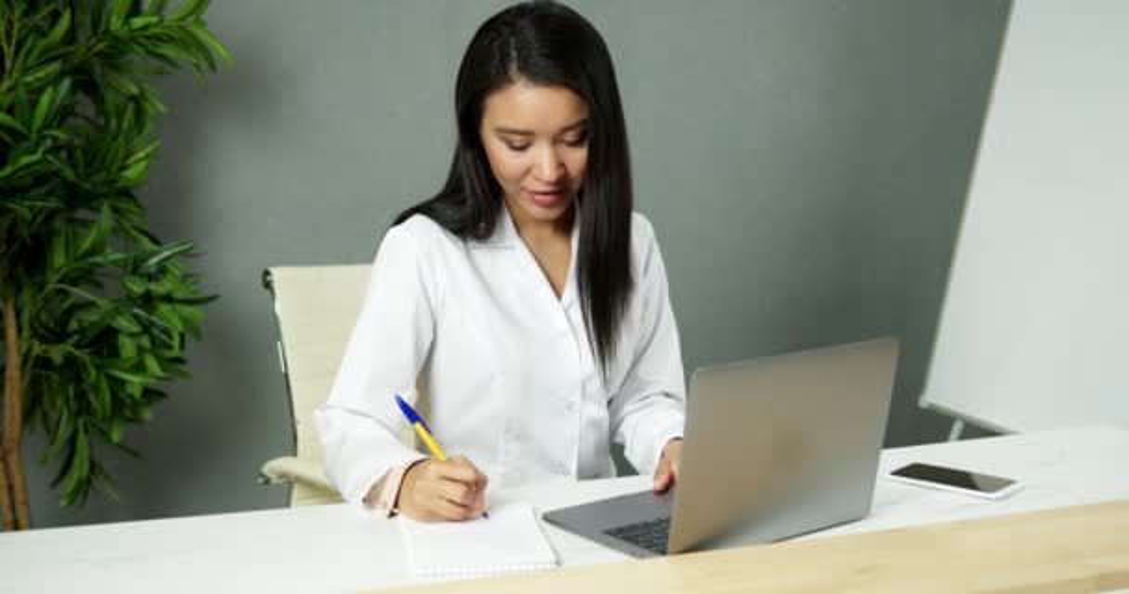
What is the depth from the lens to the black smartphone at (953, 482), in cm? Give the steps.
Edges: (895, 469), (1014, 490)
Actual size across the view ≈ 18.3 cm
Size in the image = sqrt((1014 - 895)^2 + (490 - 469)^2) = 121 px
Focal length ≈ 1140 px
Depth = focal length * actual size / size in the image = 1140 * 18.3 / 121 = 172.4 cm
